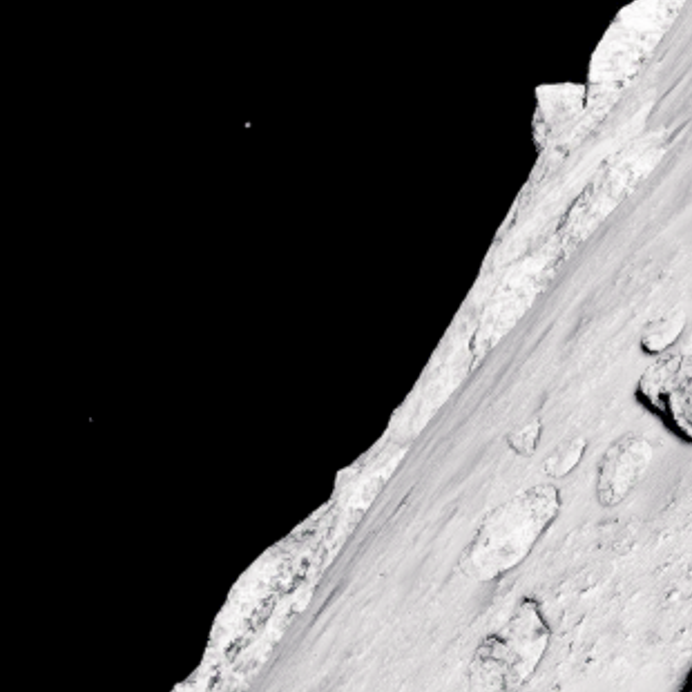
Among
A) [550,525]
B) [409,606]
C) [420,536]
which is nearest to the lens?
[550,525]

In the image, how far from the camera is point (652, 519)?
5.77 m

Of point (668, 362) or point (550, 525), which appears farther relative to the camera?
point (550, 525)

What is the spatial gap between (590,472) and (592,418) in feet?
2.85

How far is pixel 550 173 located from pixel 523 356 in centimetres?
1118

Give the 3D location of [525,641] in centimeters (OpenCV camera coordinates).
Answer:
(147, 239, 574)

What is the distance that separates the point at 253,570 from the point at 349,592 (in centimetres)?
858

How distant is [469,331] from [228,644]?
9.95 metres

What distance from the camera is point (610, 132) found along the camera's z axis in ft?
55.8

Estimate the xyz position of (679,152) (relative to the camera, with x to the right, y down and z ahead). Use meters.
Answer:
(5.37, -3.09, 11.19)

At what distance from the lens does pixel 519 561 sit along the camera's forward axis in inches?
268

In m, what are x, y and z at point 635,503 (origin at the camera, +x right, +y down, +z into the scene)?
(2.52, 1.36, 6.10)

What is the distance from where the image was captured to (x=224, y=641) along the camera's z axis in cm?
1827

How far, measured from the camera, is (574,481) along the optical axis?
7148 millimetres

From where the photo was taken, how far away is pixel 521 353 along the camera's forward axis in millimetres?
11540

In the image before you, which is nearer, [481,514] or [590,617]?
[590,617]

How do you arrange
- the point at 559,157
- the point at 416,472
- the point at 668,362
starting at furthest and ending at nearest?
the point at 559,157
the point at 416,472
the point at 668,362

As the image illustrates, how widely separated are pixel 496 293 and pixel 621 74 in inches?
479

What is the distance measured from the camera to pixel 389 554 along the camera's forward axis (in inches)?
421

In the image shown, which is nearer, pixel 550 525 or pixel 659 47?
pixel 550 525

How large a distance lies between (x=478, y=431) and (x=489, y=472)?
1.52 meters

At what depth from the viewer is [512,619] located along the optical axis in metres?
6.15

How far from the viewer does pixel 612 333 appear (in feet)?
28.5
